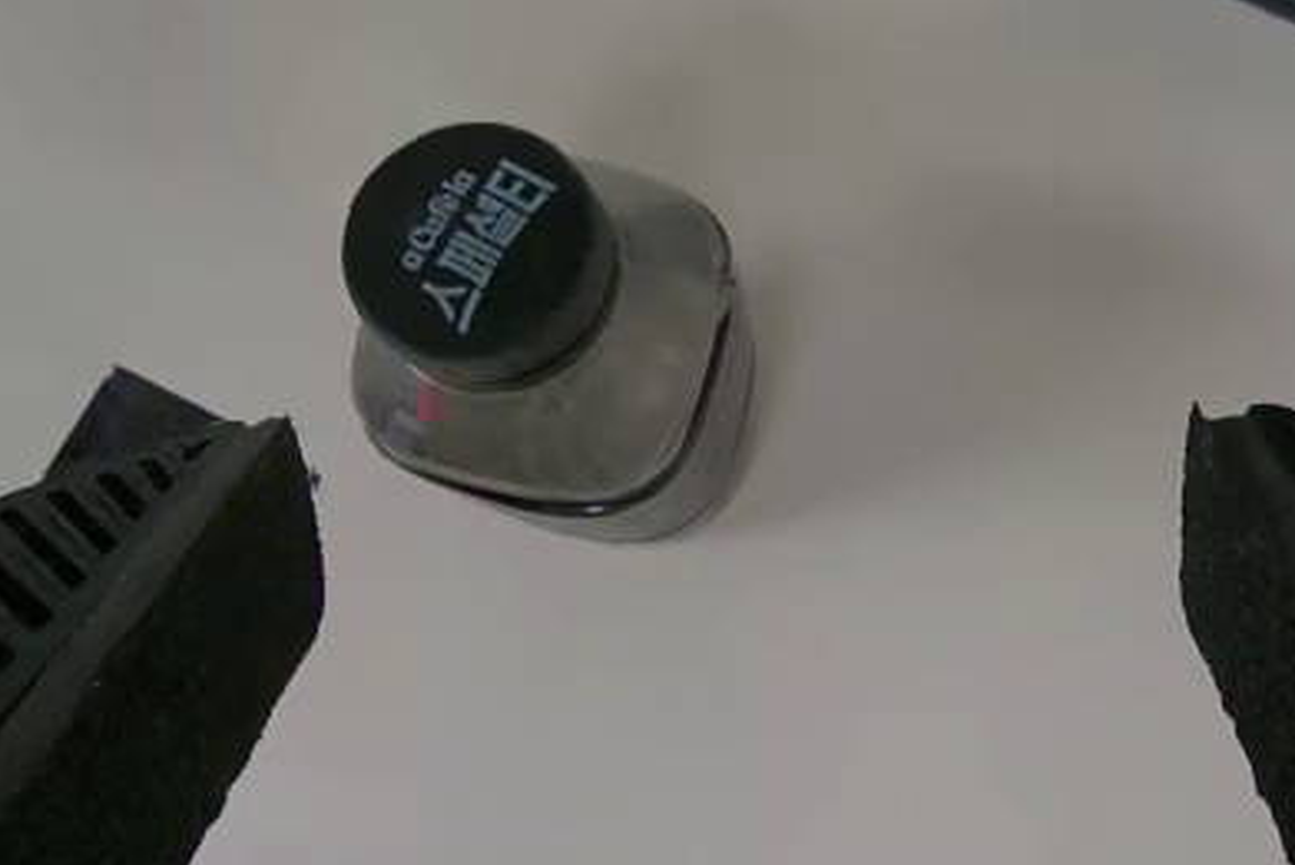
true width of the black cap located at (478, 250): 4.1 cm
